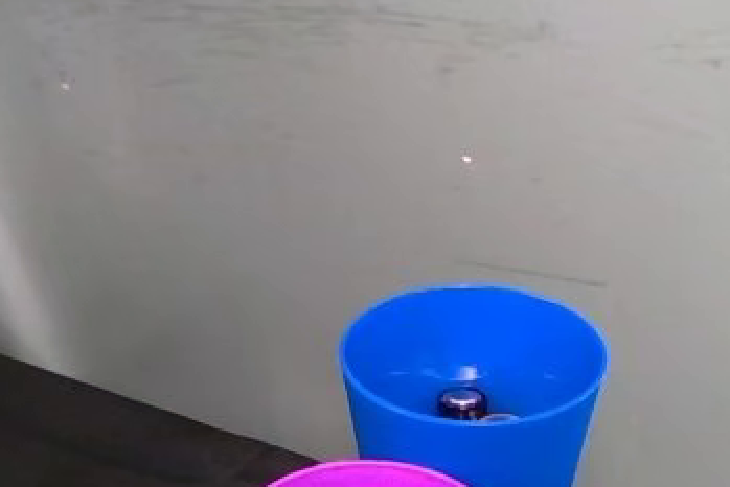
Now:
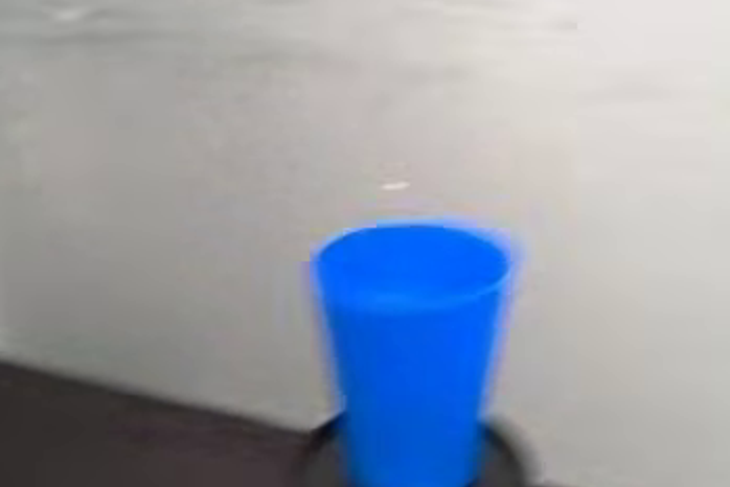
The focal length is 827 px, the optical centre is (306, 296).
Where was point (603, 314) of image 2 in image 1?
[712, 315]
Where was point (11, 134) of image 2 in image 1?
[55, 96]
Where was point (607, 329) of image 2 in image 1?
[716, 332]
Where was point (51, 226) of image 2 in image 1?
[100, 194]
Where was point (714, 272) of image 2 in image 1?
out of view
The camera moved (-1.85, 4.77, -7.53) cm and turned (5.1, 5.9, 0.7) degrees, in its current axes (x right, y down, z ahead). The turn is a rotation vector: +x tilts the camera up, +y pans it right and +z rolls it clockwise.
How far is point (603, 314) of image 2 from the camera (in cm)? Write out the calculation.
Match in image 1: (712, 315)
Lens distortion: small
Corrected for the turn = (712, 315) rotated by (-5.1, -5.9, -0.7) degrees = (614, 382)
Disparity in y = 382 - 314 = 68 px
Pixels from centre = 382 - 296 = 86 px
Depth = (focal length × move down - pixels from centre × move ahead) / disparity = (827 × 4.77 - 86 × (-7.53)) / 68 = (3944.79 - (-647.58)) / 68 = 4592.37 / 68 = 67.5 cm
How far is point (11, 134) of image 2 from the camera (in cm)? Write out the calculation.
Match in image 1: (55, 96)
Lens distortion: small
Corrected for the turn = (55, 96) rotated by (-5.1, -5.9, -0.7) degrees = (-38, 170)
Disparity in x = -38 - 11 = -49 px
Pixels from centre = -38 - 306 = -344 px
Depth = (focal length × move right - pixels from centre × move ahead) / disparity = (827 × (-1.85) - (-344) × (-7.53)) / (-49) = (-1529.95 - 2590.32) / (-49) = -4120.27 / (-49) = 84.1 cm
